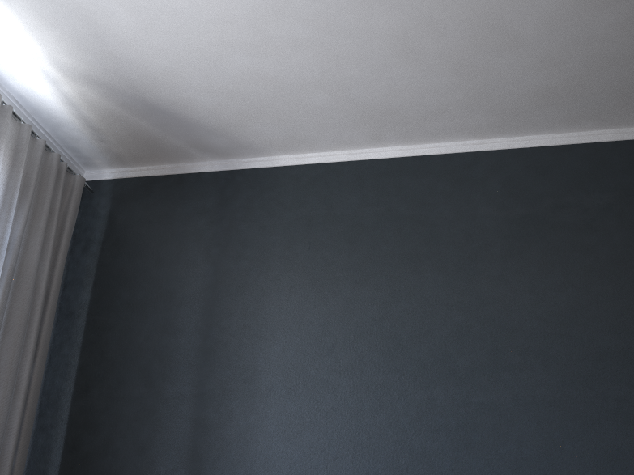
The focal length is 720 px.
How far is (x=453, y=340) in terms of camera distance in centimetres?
326

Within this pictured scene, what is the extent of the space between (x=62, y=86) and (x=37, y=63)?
0.18 metres

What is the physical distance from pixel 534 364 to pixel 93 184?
256 centimetres

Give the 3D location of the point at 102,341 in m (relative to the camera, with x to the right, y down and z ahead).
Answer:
(-1.10, 0.54, 3.62)

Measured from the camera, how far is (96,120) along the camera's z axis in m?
3.63

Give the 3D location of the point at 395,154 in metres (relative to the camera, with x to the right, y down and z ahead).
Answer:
(0.40, -0.43, 3.74)

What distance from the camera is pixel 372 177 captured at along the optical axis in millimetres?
3710

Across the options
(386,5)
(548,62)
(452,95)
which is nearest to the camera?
(386,5)

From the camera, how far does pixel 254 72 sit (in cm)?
324

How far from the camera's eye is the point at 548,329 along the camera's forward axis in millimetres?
3194

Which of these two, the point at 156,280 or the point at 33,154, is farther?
the point at 156,280

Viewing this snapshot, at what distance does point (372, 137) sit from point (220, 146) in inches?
31.5

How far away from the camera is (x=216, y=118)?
11.7ft

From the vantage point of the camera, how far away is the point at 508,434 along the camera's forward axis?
304 centimetres

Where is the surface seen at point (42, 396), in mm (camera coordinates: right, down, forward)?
(-1392, 809, 3559)

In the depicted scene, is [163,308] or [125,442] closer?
[125,442]

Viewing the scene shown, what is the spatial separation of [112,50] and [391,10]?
1.22 m

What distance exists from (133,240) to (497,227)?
189cm

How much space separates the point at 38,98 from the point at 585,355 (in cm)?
280

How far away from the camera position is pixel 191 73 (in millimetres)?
3259

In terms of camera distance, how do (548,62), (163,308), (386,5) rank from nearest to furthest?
(386,5) < (548,62) < (163,308)

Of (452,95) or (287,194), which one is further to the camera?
(287,194)

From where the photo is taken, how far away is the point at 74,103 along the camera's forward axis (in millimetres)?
3501
